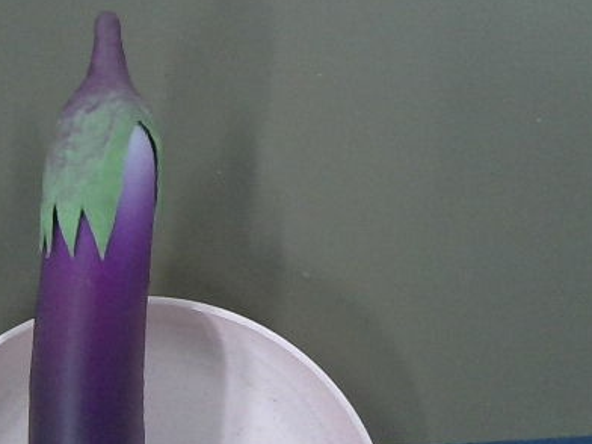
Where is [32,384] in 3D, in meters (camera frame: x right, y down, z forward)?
(-0.091, 0.056, 0.241)

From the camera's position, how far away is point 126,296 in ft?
0.77

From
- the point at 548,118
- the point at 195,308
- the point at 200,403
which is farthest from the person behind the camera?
the point at 548,118

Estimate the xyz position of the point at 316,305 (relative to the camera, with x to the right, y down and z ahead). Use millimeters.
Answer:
(9, 36, 305)

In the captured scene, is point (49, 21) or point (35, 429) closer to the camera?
point (35, 429)

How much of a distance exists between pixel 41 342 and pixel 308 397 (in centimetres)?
11.0

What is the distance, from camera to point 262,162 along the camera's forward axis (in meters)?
0.30

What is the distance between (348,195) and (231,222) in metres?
0.05

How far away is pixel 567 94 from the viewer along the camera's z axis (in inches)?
12.45

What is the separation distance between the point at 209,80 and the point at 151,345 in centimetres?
11.4

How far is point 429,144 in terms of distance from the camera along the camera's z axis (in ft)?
1.02

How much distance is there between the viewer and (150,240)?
24.1 centimetres

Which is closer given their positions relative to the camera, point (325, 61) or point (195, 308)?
point (195, 308)

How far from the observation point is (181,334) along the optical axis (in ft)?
0.94

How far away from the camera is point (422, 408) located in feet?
1.02

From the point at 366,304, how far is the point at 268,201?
0.204 feet

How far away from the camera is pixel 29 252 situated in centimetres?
29.1

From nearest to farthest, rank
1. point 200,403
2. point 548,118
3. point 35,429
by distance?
1. point 35,429
2. point 200,403
3. point 548,118

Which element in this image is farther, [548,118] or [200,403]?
[548,118]

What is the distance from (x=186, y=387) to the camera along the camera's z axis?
0.964ft

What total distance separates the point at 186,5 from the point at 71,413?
17.1 cm

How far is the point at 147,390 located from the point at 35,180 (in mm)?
100

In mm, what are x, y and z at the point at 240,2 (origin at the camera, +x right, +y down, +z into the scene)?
(-24, -94, 299)
